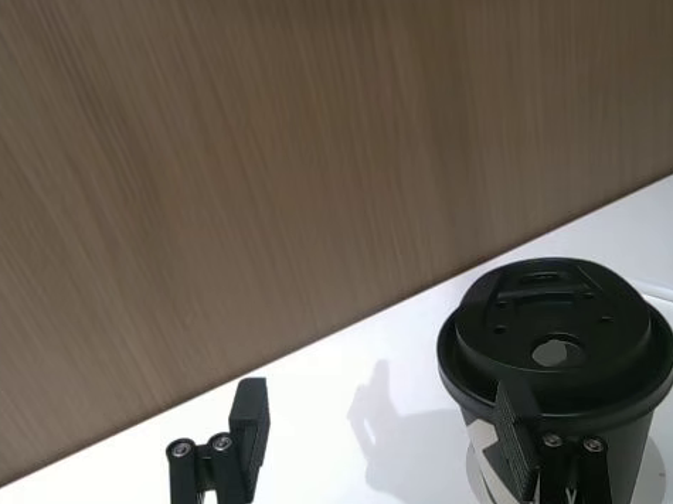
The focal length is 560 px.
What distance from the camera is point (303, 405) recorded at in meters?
0.36

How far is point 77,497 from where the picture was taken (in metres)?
0.34

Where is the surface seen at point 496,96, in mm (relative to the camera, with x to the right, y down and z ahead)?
(112, -108, 392)

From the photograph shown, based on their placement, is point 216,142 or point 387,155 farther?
point 387,155

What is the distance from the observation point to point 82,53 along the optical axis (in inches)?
11.46

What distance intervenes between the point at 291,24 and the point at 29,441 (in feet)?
0.99

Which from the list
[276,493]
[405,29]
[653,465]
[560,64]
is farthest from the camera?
[560,64]

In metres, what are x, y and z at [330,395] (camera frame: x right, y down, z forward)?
(-0.004, 0.095, 0.366)

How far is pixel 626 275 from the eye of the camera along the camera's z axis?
1.314ft

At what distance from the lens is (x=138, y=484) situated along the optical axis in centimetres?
33.7

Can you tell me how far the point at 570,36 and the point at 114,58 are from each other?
1.000ft

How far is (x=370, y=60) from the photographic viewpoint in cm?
34.8

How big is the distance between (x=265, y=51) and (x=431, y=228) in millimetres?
171

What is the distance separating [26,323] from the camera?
12.89 inches

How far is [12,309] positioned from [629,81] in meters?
0.46

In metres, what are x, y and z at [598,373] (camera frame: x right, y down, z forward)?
(0.087, 0.040, 0.180)

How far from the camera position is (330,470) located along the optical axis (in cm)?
31.1

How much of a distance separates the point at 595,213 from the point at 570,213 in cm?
3.0

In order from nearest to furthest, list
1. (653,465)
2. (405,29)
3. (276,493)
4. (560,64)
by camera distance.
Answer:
1. (653,465)
2. (276,493)
3. (405,29)
4. (560,64)

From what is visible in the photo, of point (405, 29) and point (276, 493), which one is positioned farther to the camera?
point (405, 29)

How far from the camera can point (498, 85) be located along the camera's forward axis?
1.278 feet

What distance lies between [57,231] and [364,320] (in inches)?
8.49

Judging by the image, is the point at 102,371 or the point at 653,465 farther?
the point at 102,371
